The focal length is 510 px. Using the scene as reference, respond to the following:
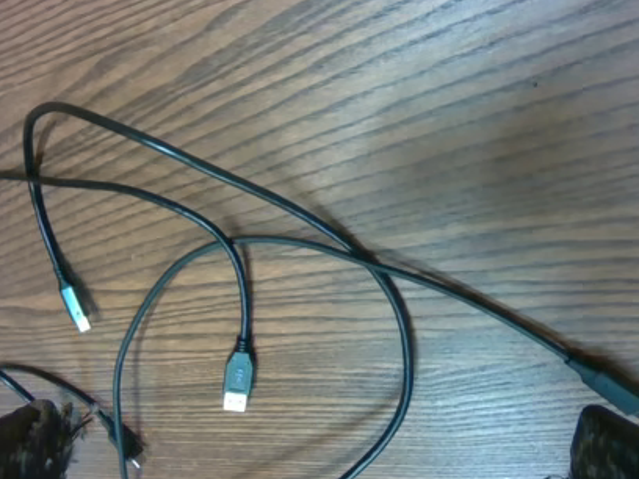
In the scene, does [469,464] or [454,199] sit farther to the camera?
[469,464]

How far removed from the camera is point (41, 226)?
0.31m

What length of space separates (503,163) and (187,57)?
0.16 meters

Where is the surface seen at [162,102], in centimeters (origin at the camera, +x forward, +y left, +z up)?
(25.9, 8.0, 6.9)

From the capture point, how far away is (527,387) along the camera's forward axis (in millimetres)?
243

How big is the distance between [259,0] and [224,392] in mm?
212

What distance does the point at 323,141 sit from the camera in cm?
23.8

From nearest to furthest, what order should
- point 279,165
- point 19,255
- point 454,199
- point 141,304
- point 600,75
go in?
1. point 600,75
2. point 454,199
3. point 279,165
4. point 141,304
5. point 19,255

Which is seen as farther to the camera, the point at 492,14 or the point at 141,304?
the point at 141,304

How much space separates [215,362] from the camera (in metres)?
0.30

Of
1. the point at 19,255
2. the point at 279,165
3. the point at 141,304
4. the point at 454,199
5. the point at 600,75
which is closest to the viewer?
the point at 600,75

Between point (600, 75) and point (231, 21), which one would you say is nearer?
point (600, 75)

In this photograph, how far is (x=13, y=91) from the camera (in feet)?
0.94

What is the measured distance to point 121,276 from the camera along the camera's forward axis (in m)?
0.30

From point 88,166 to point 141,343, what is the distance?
0.11 meters

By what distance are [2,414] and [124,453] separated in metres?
0.12

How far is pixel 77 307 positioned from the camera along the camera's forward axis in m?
0.31

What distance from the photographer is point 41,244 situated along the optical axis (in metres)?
0.32

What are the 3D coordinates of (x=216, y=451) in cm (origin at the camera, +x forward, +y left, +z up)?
(32.5, 6.6, -13.6)

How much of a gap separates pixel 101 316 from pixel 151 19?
0.18 metres

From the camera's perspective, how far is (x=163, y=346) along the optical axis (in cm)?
31.1

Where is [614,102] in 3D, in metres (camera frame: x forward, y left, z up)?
(0.195, -0.115, 0.053)

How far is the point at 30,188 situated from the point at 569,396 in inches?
12.39
